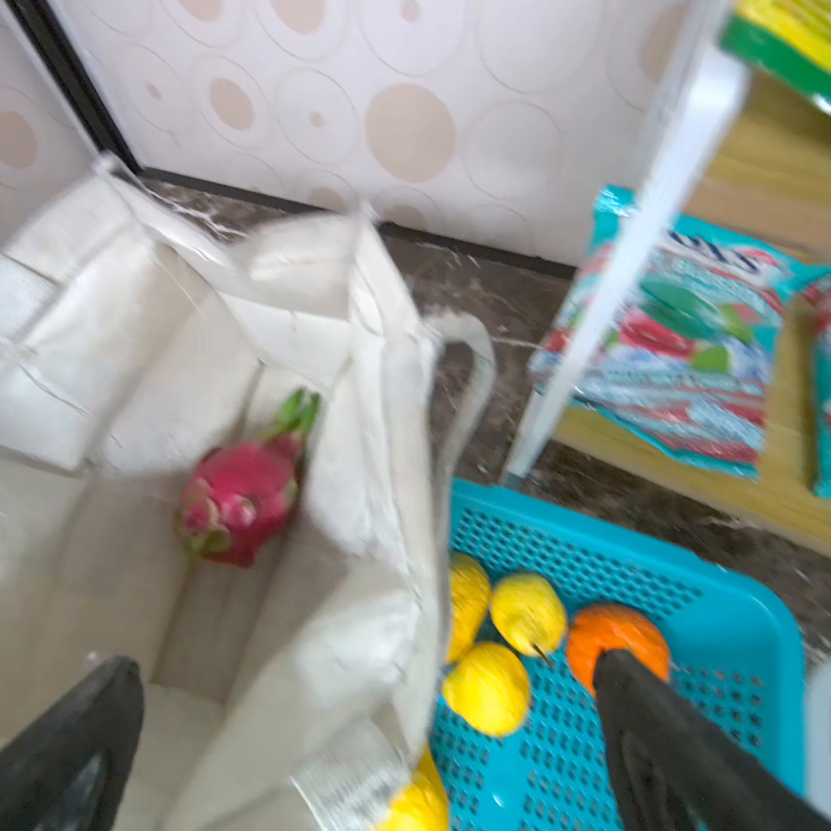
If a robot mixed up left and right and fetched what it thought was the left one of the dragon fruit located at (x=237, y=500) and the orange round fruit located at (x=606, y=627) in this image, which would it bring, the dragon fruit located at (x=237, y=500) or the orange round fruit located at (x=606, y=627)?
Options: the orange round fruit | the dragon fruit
the orange round fruit
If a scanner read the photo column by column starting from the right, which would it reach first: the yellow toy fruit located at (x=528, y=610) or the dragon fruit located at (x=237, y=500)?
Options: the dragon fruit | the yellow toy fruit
the yellow toy fruit
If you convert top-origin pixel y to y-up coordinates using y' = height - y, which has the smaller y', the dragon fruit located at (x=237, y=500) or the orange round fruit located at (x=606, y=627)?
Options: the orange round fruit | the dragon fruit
the orange round fruit
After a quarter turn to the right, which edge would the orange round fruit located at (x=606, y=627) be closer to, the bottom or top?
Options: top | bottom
bottom
